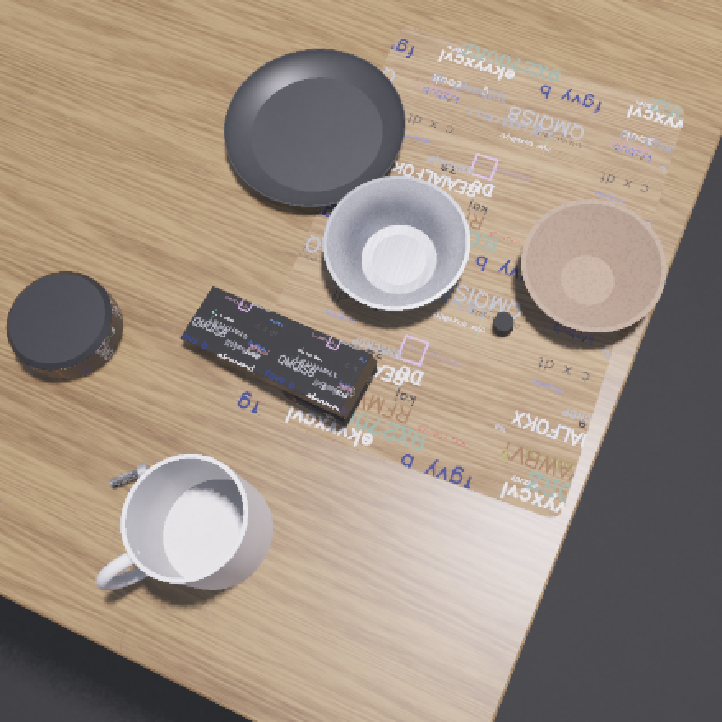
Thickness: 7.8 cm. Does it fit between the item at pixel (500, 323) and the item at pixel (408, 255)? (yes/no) no
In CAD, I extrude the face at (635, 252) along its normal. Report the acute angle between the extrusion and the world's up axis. roughly 46°
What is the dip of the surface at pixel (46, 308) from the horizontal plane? roughly 0°
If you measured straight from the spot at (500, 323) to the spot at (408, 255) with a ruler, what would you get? roughly 10.2 cm
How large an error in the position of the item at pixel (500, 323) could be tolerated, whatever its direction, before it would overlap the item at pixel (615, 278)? roughly 2.7 cm
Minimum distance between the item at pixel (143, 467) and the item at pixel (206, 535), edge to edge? roughly 2.6 cm
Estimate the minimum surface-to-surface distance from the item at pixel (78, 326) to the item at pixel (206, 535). roughly 12.7 cm
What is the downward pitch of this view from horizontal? roughly 72°
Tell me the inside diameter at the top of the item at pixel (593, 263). roughly 11.0 cm
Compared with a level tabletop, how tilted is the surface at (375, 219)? roughly 41°
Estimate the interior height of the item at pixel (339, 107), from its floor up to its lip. roughly 1.4 cm
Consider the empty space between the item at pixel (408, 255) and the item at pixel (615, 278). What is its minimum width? roughly 4.2 cm
